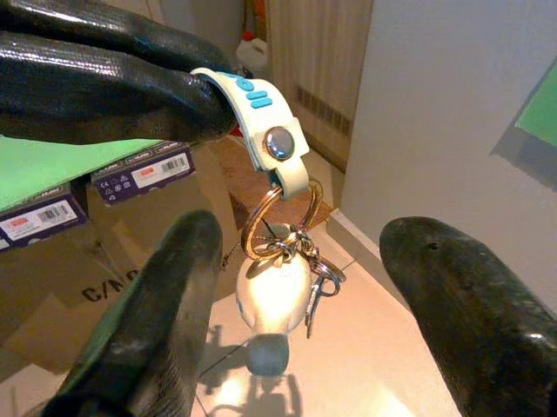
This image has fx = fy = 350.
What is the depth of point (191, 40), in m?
0.093
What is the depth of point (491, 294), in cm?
6.3
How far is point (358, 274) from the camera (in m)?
0.885
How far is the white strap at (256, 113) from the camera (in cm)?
8.9
